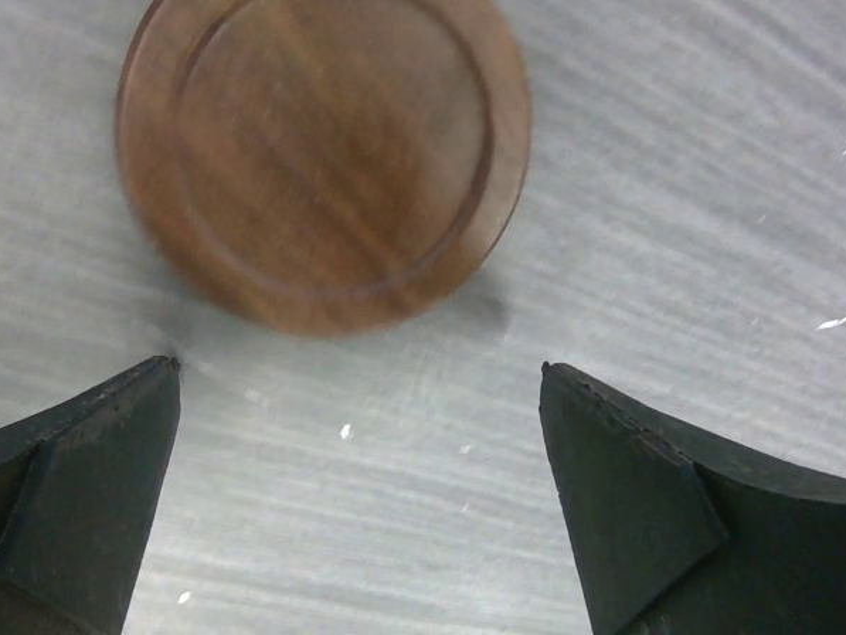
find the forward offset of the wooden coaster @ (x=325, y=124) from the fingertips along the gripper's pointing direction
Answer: Still 30mm.
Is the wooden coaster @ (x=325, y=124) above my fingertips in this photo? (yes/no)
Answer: Yes.
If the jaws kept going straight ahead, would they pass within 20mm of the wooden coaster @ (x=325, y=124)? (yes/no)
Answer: no
